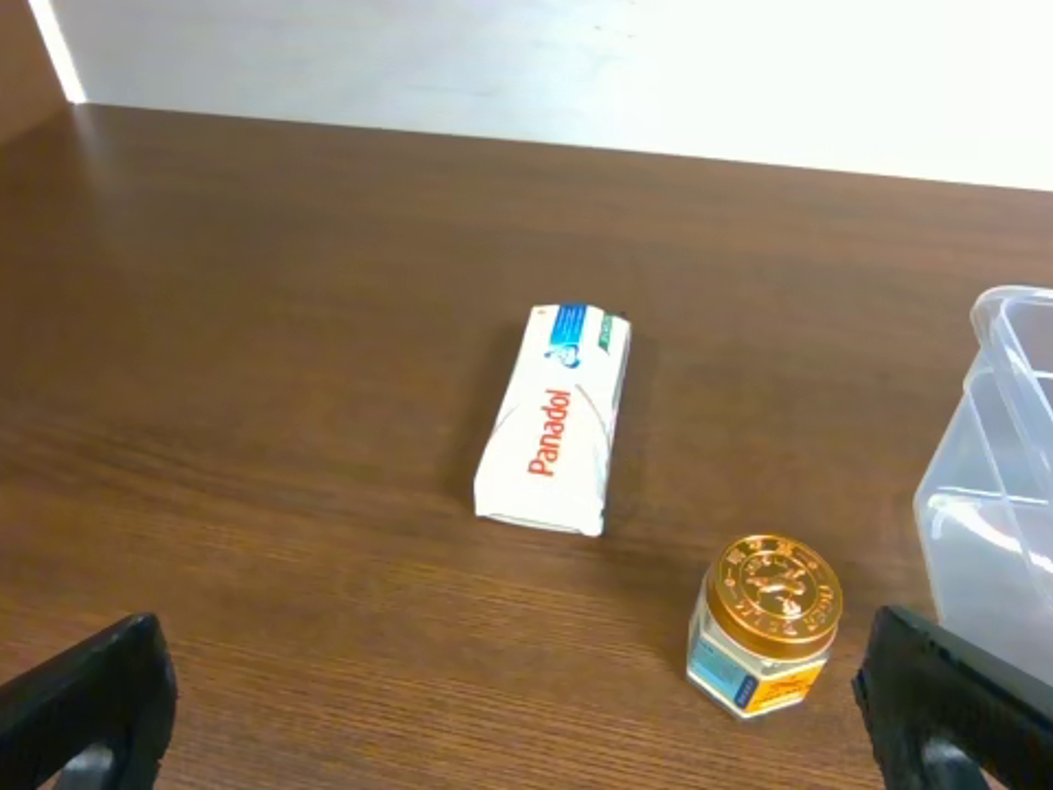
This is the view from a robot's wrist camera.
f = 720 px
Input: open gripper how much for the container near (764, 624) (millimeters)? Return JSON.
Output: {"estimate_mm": 40}
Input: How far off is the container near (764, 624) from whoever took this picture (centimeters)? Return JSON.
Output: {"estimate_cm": 20.6}
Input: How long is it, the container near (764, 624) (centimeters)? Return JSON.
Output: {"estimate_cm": 6.0}
